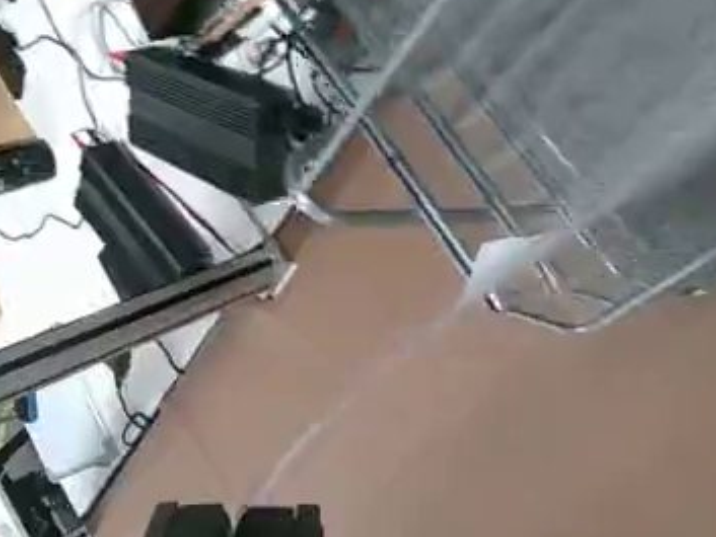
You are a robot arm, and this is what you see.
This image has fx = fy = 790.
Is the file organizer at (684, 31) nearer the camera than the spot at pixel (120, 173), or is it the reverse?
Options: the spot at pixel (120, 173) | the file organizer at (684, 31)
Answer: the file organizer at (684, 31)
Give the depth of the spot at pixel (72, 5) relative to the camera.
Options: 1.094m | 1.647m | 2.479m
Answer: 1.094m
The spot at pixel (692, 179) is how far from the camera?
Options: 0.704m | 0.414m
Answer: 0.414m
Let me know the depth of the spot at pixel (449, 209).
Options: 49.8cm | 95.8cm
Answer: 49.8cm
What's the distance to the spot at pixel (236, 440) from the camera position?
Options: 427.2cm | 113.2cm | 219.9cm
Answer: 113.2cm
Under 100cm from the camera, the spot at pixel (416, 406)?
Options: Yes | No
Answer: Yes
